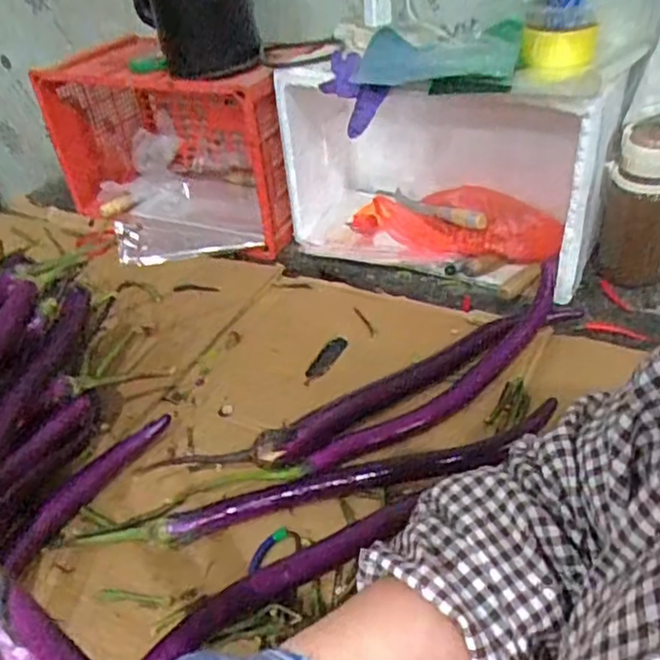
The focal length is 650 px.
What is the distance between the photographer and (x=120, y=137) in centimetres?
119.4

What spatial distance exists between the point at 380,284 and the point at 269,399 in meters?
0.302

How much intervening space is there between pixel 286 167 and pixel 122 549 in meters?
0.622

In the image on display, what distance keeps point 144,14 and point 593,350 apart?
82.6cm

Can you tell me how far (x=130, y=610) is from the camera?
0.574m

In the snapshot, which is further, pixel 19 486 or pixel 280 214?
pixel 280 214

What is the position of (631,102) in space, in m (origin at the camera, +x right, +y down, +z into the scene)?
(0.399, -0.301, 0.858)

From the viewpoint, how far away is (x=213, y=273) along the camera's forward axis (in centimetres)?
98.6

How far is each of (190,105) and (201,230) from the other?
25.6 cm

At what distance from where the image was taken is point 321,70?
880mm

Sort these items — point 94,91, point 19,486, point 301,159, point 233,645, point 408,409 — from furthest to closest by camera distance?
1. point 94,91
2. point 301,159
3. point 408,409
4. point 19,486
5. point 233,645

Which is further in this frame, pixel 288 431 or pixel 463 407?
pixel 463 407

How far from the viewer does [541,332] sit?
2.687 feet

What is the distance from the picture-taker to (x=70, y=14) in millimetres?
1207

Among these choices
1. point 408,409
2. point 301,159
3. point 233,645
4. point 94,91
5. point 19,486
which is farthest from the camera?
point 94,91

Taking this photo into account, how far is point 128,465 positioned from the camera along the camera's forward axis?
69.5cm

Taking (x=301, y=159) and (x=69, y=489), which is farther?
(x=301, y=159)

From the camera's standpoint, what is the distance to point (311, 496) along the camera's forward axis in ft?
2.105

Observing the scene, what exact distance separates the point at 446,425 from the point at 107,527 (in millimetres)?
366

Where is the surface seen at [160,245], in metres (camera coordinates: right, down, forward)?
(-0.277, -0.139, 1.061)

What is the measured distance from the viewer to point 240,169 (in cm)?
122.8

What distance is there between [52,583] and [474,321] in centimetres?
57.8

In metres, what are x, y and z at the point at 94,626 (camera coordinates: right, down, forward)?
(-0.210, 0.264, 0.578)
